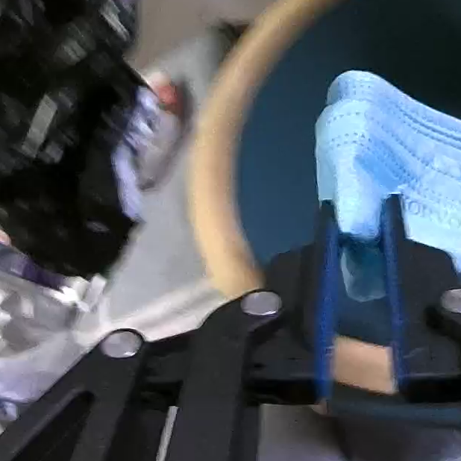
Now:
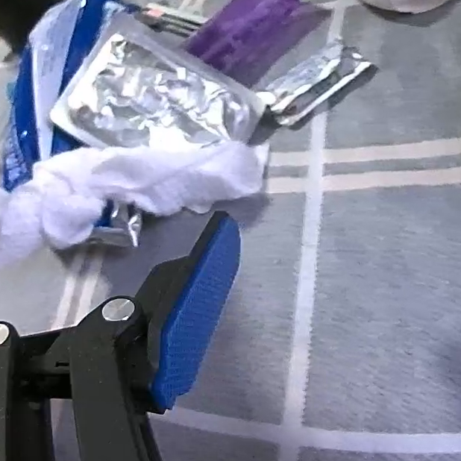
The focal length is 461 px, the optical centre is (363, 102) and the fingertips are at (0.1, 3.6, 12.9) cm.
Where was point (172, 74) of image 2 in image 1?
[6, 294]
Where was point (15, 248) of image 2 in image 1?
out of view
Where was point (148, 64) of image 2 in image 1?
out of view
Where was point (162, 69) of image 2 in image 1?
[0, 292]
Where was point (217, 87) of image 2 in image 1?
[34, 296]
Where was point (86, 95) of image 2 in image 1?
out of view
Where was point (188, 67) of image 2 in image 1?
[14, 286]
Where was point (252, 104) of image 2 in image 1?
[62, 301]
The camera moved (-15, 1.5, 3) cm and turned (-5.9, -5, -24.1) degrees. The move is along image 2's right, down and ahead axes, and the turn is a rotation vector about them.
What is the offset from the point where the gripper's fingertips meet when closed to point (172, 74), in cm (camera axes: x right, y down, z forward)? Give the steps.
Same point in image 1: (6, 294)
Lens distortion: too large to triangulate
Depth ≈ 21.4 cm
Right of the camera ≈ -9.5 cm
Down from the camera ≈ -1.4 cm
Offset = (right, down, depth) − fingertips = (-9.5, -1.4, 21.4) − (0.1, 3.6, 12.9) = (-9.6, -5.0, 8.5) cm
Between the fingers? no
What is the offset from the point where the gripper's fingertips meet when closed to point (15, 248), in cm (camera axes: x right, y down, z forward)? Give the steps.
Same point in image 1: out of view, so can't triangulate
Depth ≈ 15.2 cm
Right of the camera ≈ -15.4 cm
Down from the camera ≈ 6.4 cm
Offset = (right, down, depth) − fingertips = (-15.4, 6.4, 15.2) − (0.1, 3.6, 12.9) = (-15.5, 2.8, 2.3) cm
Between the fingers? no
